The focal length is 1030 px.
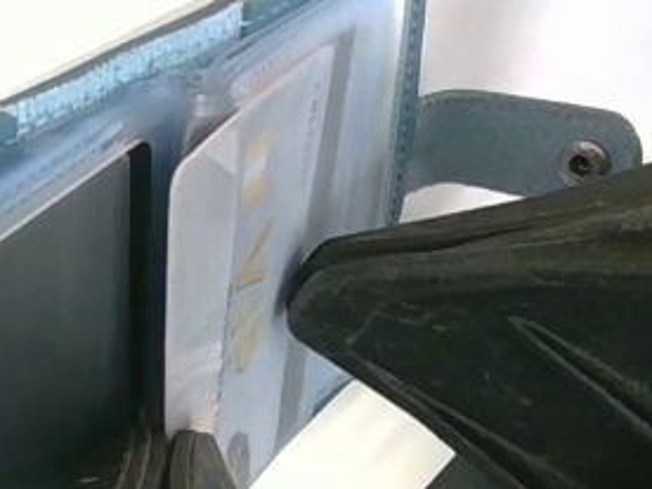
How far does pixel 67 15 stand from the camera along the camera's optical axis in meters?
0.116

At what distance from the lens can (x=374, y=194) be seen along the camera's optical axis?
203mm

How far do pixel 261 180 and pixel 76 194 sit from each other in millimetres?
45

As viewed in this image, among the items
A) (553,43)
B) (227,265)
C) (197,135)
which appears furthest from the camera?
(553,43)

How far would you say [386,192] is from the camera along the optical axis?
20.8 cm

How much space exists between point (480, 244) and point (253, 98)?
47mm

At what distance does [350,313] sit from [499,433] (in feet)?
0.109

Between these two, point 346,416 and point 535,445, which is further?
point 346,416

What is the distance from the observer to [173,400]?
148 millimetres

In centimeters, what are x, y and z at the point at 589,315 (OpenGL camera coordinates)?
(4.0, -1.1, -16.4)

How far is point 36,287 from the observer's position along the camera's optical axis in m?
0.116

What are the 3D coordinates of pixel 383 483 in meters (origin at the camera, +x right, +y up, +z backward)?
(0.016, -0.070, -0.300)

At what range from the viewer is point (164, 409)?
14.6 cm

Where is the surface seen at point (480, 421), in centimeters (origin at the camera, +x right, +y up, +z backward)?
(2.6, -3.0, -17.7)

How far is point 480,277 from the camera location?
164mm

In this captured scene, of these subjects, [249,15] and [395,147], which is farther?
[395,147]

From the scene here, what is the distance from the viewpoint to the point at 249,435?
189mm

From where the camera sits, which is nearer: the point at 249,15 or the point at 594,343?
the point at 249,15

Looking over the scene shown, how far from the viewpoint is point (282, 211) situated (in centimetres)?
17.0

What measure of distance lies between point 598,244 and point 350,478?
0.129 m

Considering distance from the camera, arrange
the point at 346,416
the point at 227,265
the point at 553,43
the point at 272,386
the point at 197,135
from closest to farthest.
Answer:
the point at 197,135 < the point at 227,265 < the point at 272,386 < the point at 346,416 < the point at 553,43
